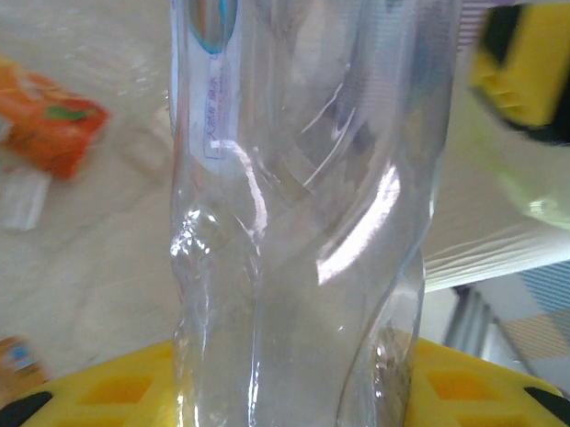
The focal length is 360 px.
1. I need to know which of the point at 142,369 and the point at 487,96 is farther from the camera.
point at 487,96
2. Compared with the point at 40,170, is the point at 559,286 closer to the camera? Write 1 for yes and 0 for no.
0
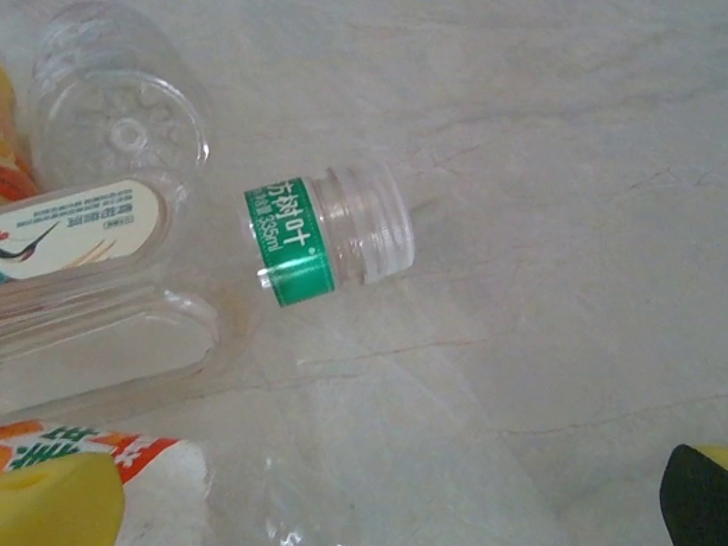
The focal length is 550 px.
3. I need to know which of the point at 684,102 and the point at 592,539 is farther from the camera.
point at 684,102
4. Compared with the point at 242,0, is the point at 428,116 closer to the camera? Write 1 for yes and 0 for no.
1
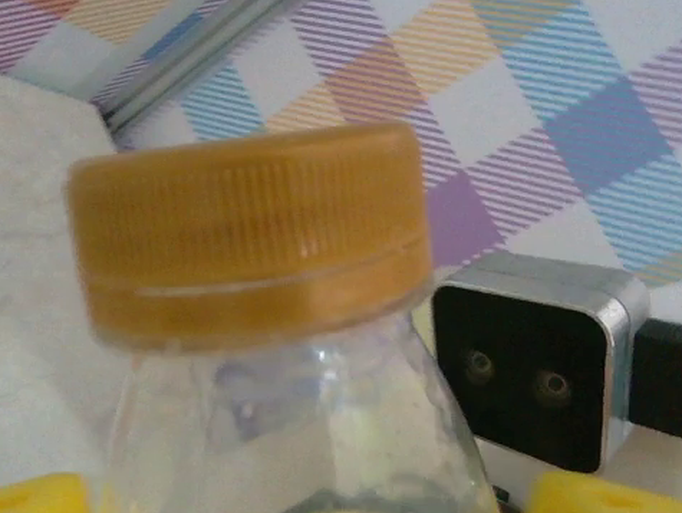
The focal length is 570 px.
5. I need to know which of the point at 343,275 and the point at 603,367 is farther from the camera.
point at 603,367
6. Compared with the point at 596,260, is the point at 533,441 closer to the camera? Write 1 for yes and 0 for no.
1
